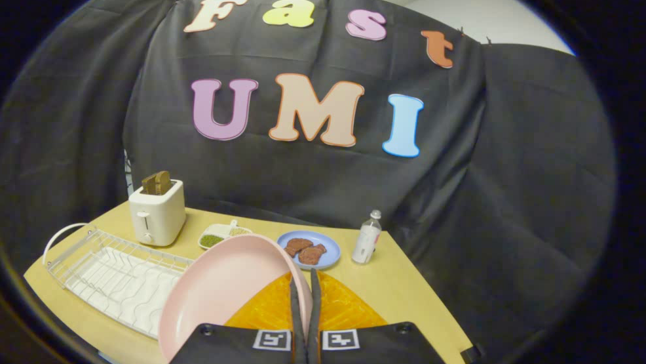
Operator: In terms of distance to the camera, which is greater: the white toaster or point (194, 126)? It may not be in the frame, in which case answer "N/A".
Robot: Point (194, 126).
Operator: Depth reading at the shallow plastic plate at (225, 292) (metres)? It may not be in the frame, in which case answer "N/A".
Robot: 0.183 m.
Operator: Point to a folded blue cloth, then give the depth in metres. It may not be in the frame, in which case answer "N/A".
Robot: N/A
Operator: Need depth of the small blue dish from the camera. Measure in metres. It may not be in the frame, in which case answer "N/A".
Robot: 0.637 m.
